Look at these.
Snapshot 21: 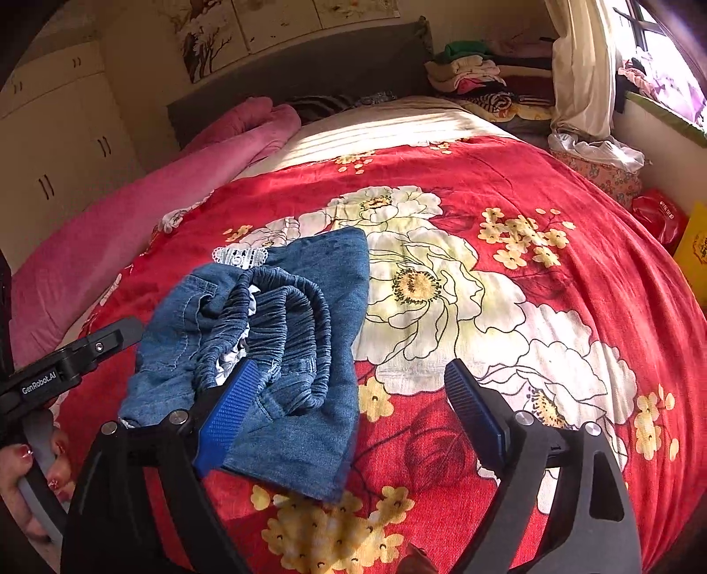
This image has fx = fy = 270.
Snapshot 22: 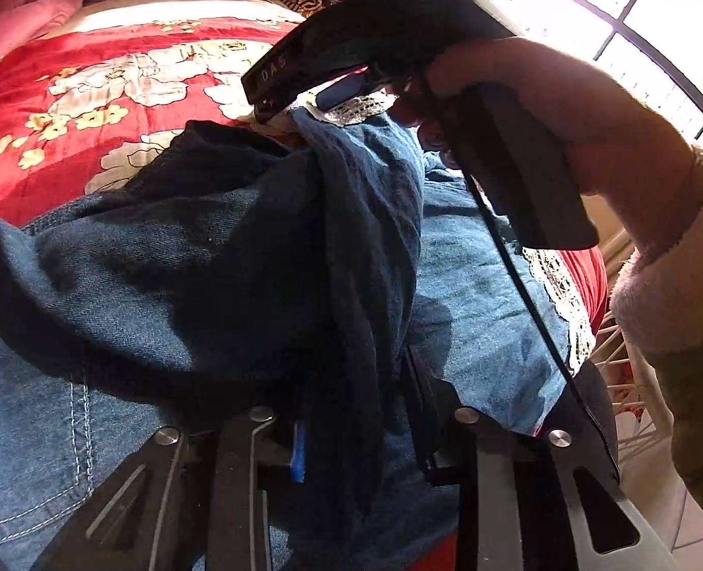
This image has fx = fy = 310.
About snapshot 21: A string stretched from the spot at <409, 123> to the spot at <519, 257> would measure 0.733 m.
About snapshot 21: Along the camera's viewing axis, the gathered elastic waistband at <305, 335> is 0.169 m out.
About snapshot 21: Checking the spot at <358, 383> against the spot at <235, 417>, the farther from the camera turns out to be the spot at <358, 383>.
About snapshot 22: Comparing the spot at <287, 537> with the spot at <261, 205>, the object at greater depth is the spot at <261, 205>.
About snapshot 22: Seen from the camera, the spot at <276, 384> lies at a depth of 0.095 m.
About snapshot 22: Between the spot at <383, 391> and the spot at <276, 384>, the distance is 0.039 m.
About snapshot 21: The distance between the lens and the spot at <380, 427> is 0.143 m.
